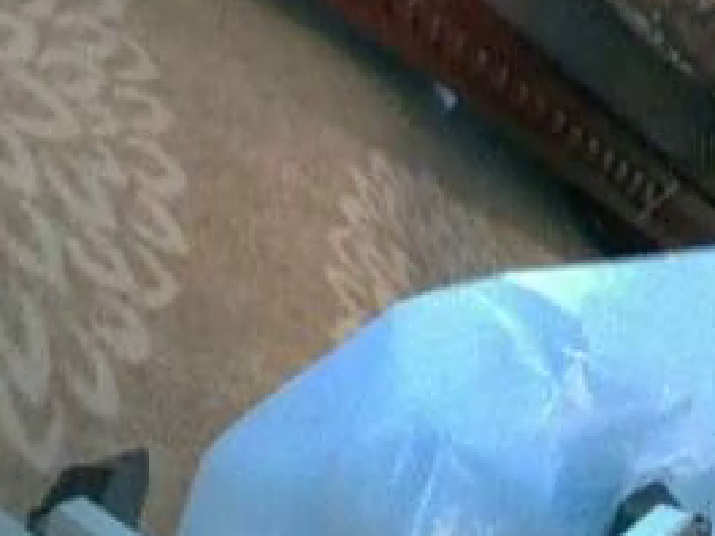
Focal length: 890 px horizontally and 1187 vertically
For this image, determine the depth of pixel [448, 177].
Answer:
roughly 106.3 cm
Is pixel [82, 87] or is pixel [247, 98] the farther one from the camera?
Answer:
pixel [247, 98]
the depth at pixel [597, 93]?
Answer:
roughly 106.0 cm
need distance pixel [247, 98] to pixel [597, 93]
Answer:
roughly 46.1 cm
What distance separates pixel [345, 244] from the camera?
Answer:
roughly 83.9 cm
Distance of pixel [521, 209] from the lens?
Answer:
roughly 118.7 cm
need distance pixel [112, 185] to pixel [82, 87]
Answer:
roughly 6.6 cm
